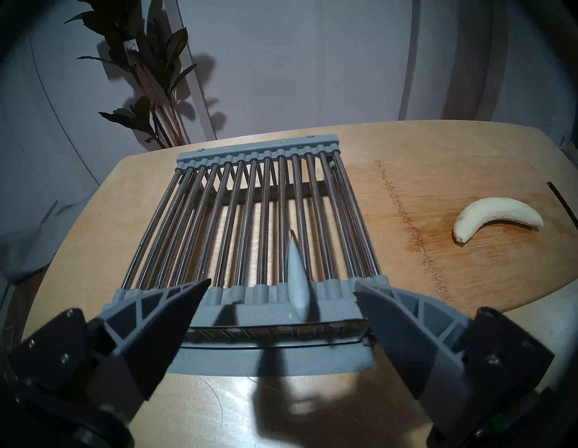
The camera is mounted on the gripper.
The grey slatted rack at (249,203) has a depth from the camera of 21.7 centimetres.
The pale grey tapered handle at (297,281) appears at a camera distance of 11.9 centimetres.
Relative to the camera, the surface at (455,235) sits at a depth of 22.6 centimetres.
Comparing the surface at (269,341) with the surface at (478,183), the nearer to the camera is the surface at (269,341).
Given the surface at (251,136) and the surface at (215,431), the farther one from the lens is the surface at (251,136).
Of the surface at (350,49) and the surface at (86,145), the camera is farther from the surface at (86,145).
